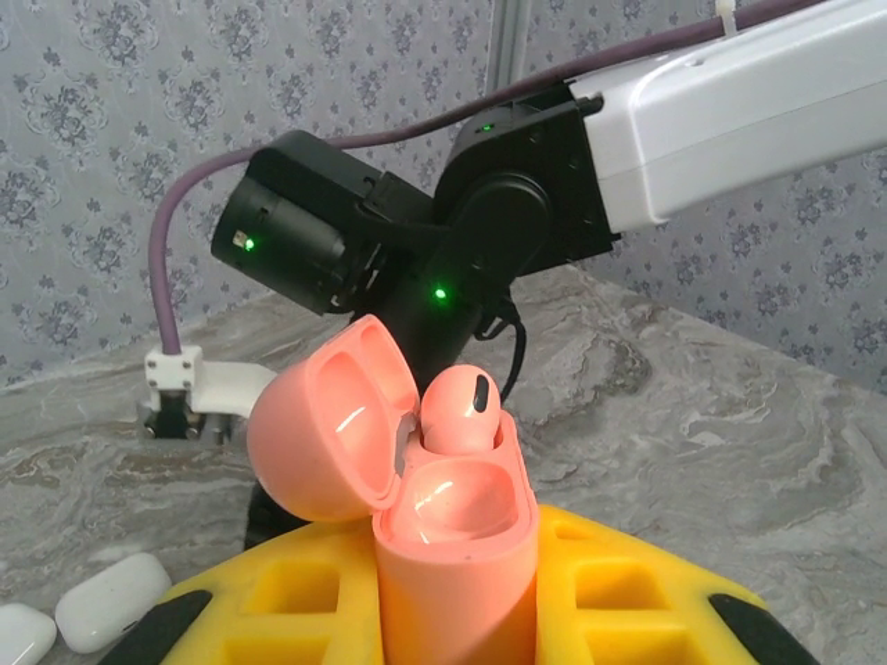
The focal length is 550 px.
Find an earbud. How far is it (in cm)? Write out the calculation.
Position in the image: (460, 402)
Edge pixels: (420, 410), (499, 410)
Span in the image = 499 − 420 = 79 px
Actual span ≈ 1.4 cm
Distance from the camera = focal length × actual span ÷ span in the image = 550 × 1.4 ÷ 79 = 9.7 cm
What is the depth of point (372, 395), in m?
0.086
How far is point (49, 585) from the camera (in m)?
0.353
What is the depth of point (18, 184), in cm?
47.7
